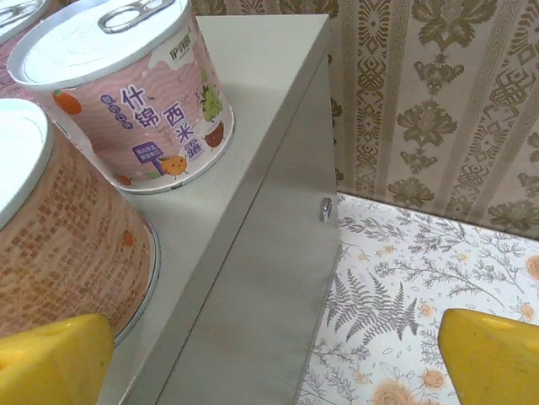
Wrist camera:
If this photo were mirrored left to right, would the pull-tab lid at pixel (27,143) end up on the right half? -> yes
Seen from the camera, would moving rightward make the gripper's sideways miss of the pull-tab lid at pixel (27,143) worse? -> yes
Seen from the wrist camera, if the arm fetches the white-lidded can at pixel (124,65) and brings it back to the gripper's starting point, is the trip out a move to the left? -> yes
